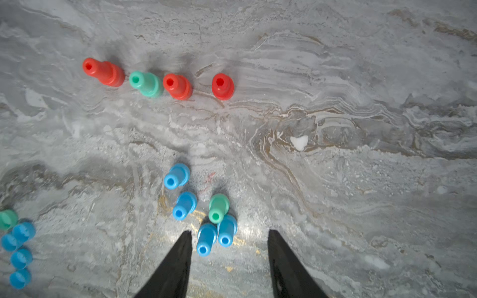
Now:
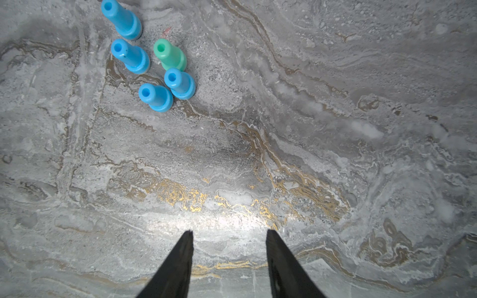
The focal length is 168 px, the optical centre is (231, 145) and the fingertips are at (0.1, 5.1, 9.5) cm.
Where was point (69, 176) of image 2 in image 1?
[126, 284]
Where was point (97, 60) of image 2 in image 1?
[150, 194]
